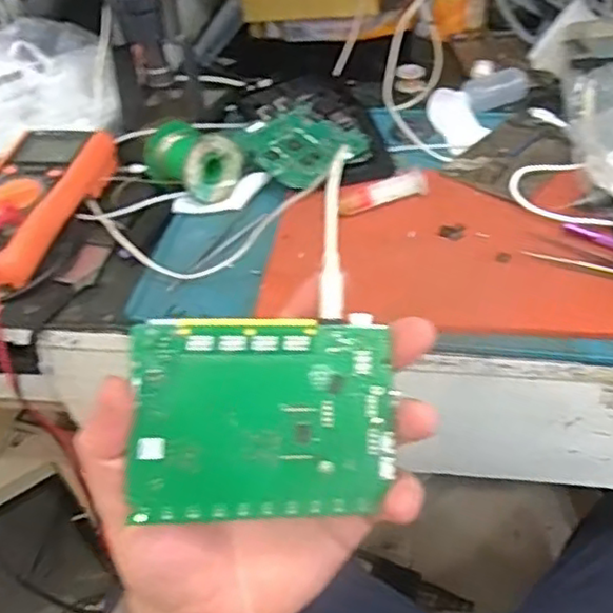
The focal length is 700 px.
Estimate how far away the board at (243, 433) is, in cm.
29.7
